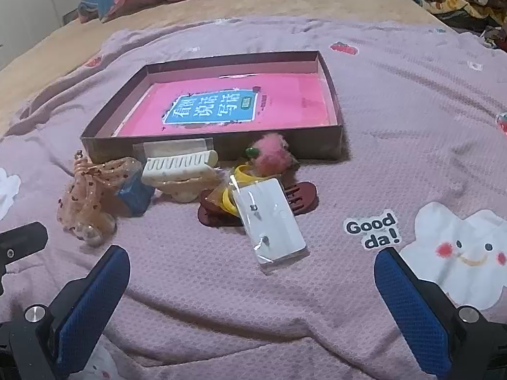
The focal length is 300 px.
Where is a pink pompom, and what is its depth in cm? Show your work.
Position in the image: (272, 160)
Opposite edges: (261, 138), (279, 173)
Size in pixels = √((279 − 261)² + (173 − 138)²) = 39 px
True size ≈ 3.8 cm
Depth = focal length × true size / size in pixels = 300 × 3.8 / 39 = 29.2 cm
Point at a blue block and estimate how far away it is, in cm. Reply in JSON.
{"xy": [133, 192], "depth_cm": 27.4}
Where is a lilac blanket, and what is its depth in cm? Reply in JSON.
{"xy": [469, 168], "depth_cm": 27.2}
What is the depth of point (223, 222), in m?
0.266
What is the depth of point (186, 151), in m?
0.302
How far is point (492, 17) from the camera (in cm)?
117.9
